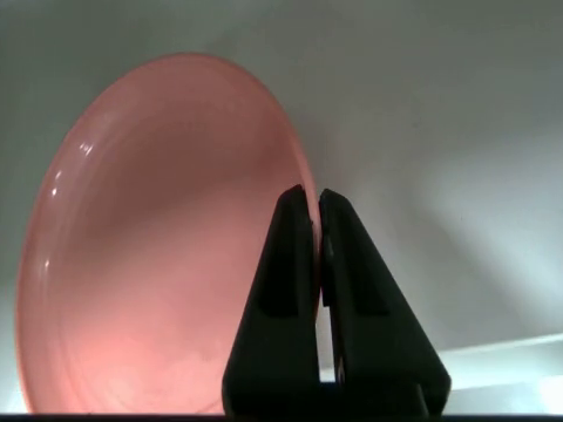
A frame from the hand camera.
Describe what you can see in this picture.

A dark two-fingered gripper is at the rim of a shiny pink dish, with a plain greyish surface behind it.

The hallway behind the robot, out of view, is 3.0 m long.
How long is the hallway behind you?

The hallway behind me is 3.0 m long.

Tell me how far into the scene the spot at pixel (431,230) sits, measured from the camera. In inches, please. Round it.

Approx. 6 inches

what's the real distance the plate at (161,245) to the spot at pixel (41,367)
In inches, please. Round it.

Approx. 3 inches

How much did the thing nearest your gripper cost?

I can't tell from the photo.

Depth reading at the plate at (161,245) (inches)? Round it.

Approx. 6 inches

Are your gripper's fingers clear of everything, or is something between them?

The rim of a pink, round dish is between my fingers.

